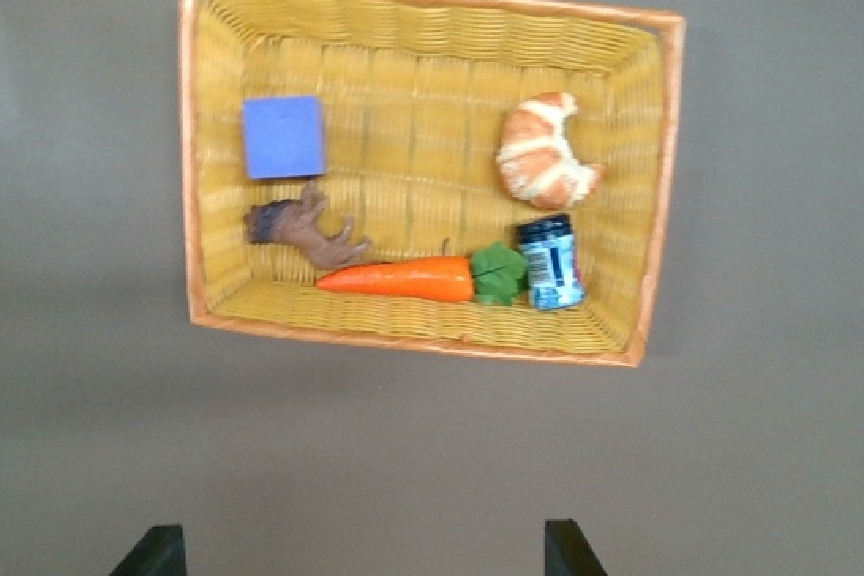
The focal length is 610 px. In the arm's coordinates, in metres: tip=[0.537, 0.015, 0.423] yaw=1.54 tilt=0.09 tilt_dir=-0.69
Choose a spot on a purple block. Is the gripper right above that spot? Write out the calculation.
Purple block: at (286, 138)
Spot straight below the gripper: (417, 292)
Offset right in the picture ≈ -0.102 m
Offset up in the picture ≈ 0.132 m
Picture right, in the arm's axes = (cos(yaw), sin(yaw)) = (cos(1.54), sin(1.54)) = (0.031, 1.000)
Picture up, in the arm's axes = (-sin(yaw), cos(yaw)) = (-1.000, 0.031)
Move = offset right × picture right + offset up × picture up = -0.102 × (0.031, 1.000) + 0.132 × (-1.000, 0.031) = (-0.135, -0.098) m
Goal = tip + move = (0.537, 0.015) + (-0.135, -0.098) = (0.402, -0.083) m
Distance to move = √((-0.135)² + (-0.098)²) = 0.167 m
Lined up (within 0.02 m)? 0.167 ≥ 0.02, so no
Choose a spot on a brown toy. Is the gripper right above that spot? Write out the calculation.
Brown toy: at (302, 229)
Spot straight below the gripper: (417, 292)
Offset right in the picture ≈ -0.100 m
Offset up in the picture ≈ 0.057 m
Picture right, in the arm's axes = (cos(yaw), sin(yaw)) = (cos(1.54), sin(1.54)) = (0.031, 1.000)
Picture up, in the arm's axes = (-sin(yaw), cos(yaw)) = (-1.000, 0.031)
Move = offset right × picture right + offset up × picture up = -0.100 × (0.031, 1.000) + 0.057 × (-1.000, 0.031) = (-0.060, -0.098) m
Goal = tip + move = (0.537, 0.015) + (-0.060, -0.098) = (0.477, -0.083) m
Distance to move = √((-0.060)² + (-0.098)²) = 0.115 m
Lined up (within 0.02 m)? 0.115 ≥ 0.02, so no
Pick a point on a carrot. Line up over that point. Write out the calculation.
Carrot: at (397, 280)
Spot straight below the gripper: (417, 292)
Offset right in the picture ≈ -0.017 m
Offset up in the picture ≈ 0.010 m
Picture right, in the arm's axes = (cos(yaw), sin(yaw)) = (cos(1.54), sin(1.54)) = (0.031, 1.000)
Picture up, in the arm's axes = (-sin(yaw), cos(yaw)) = (-1.000, 0.031)
Move = offset right × picture right + offset up × picture up = -0.017 × (0.031, 1.000) + 0.010 × (-1.000, 0.031) = (-0.011, -0.017) m
Goal = tip + move = (0.537, 0.015) + (-0.011, -0.017) = (0.526, -0.002) m
Distance to move = √((-0.011)² + (-0.017)²) = 0.02025 m
Lined up to begin with (within 0.02 m)? 0.02025 ≥ 0.02, so no
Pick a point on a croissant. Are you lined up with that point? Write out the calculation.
Croissant: at (547, 153)
Spot straight below the gripper: (417, 292)
Offset right in the picture ≈ 0.108 m
Offset up in the picture ≈ 0.118 m
Picture right, in the arm's axes = (cos(yaw), sin(yaw)) = (cos(1.54), sin(1.54)) = (0.031, 1.000)
Picture up, in the arm's axes = (-sin(yaw), cos(yaw)) = (-1.000, 0.031)
Move = offset right × picture right + offset up × picture up = 0.108 × (0.031, 1.000) + 0.118 × (-1.000, 0.031) = (-0.115, 0.112) m
Goal = tip + move = (0.537, 0.015) + (-0.115, 0.112) = (0.422, 0.127) m
Distance to move = √((-0.115)² + 0.112²) = 0.161 m
Lined up (within 0.02 m)? 0.161 ≥ 0.02, so no
